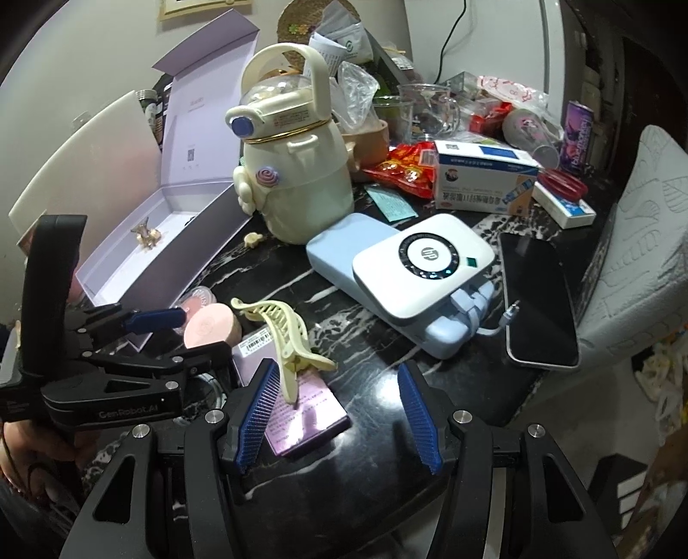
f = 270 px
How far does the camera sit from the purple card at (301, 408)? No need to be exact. 0.15 m
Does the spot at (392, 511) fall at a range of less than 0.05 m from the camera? no
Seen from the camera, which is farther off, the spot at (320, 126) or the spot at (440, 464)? the spot at (320, 126)
